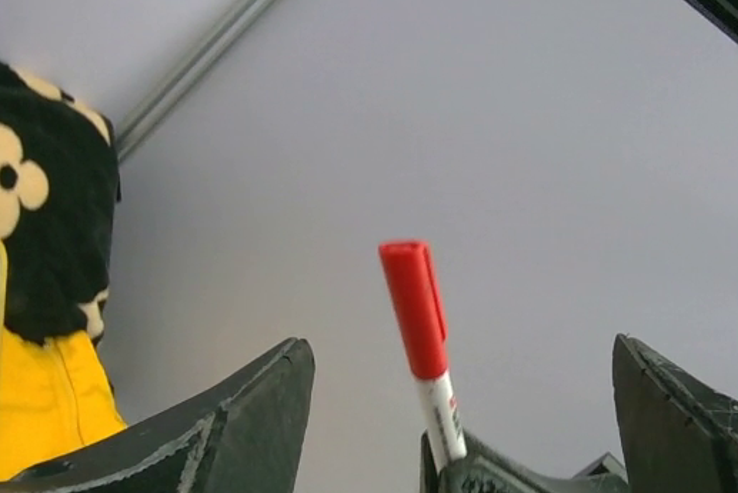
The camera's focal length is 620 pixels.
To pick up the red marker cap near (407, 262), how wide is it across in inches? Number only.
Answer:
0.5
